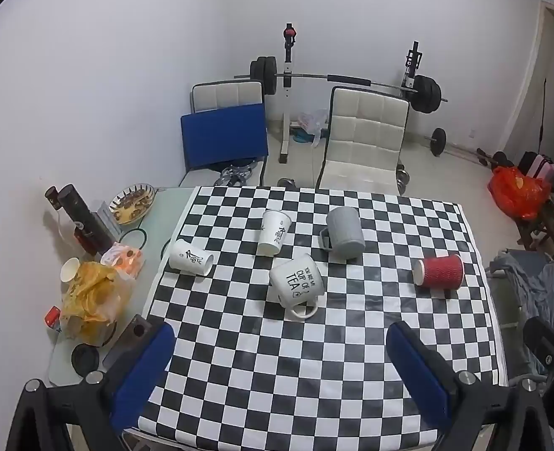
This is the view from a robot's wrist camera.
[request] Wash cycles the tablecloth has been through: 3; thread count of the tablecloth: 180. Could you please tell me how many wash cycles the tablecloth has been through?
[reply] 3 wash cycles
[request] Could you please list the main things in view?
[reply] Several cups and mugs on a checkered cloth, two white chairs, a barbell on a stand, some bags and other clutter, and parts of two robot arms.
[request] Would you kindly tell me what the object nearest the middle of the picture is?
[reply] A white mug with dark lettering
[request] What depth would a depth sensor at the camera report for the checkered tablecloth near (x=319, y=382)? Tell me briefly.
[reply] Roughly 43.0 centimeters from the viewpoint.
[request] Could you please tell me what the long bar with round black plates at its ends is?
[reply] A barbell
